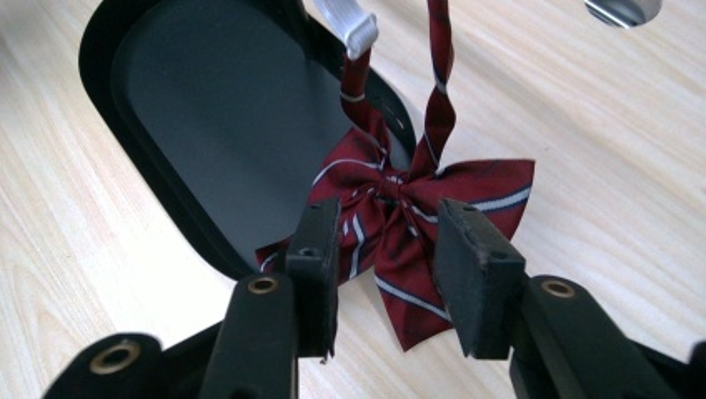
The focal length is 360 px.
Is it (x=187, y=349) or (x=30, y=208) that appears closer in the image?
(x=187, y=349)

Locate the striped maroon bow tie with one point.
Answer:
(408,216)

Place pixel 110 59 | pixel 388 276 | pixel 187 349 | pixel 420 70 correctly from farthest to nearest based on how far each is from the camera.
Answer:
1. pixel 110 59
2. pixel 420 70
3. pixel 388 276
4. pixel 187 349

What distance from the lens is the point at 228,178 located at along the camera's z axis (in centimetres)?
24.9

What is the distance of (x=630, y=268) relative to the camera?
201 millimetres

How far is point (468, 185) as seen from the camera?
16.8cm

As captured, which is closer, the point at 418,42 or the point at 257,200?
the point at 257,200

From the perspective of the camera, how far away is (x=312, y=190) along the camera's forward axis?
9.17 inches

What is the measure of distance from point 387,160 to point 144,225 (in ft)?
0.58

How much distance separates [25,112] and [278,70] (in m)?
0.22

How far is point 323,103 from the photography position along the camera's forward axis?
10.06 inches

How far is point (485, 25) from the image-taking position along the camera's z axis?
0.860 ft

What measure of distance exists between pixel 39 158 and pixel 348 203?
25.8 cm

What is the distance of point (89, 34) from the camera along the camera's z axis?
0.913 ft

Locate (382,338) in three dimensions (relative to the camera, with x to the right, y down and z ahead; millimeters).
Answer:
(18, 80, 209)

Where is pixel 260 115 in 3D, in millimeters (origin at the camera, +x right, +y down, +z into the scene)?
(-66, -61, 261)

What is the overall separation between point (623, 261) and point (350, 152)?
170 millimetres

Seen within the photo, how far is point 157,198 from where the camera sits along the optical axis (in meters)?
0.26
